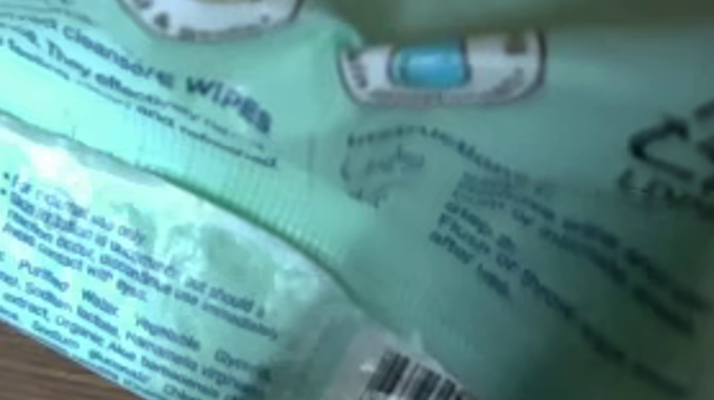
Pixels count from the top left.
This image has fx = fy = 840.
Prompt: In this image, is the surface at column 530, row 80 over 4cm away from the camera?
Response: Yep

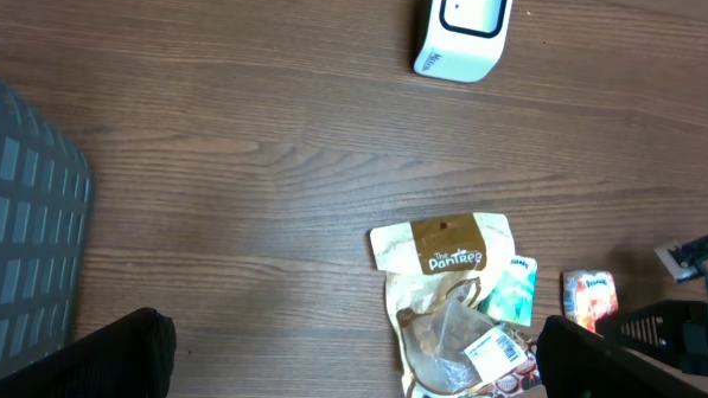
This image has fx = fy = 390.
Prompt: In this image, is the surface at column 99, row 136 over 20cm away from the camera?
Response: Yep

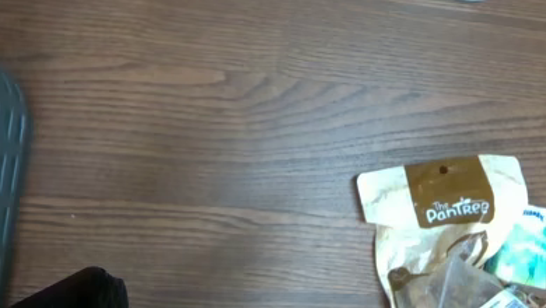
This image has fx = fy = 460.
Prompt: In this image, is the surface at column 203, row 7 over 60cm away from the camera?
Response: Nope

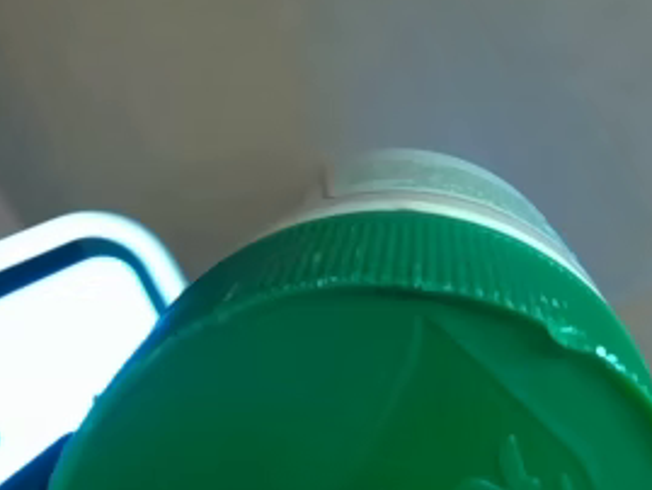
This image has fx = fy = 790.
Prompt: In this image, is the surface at column 175, row 372 over 3cm away from the camera?
Response: Yep

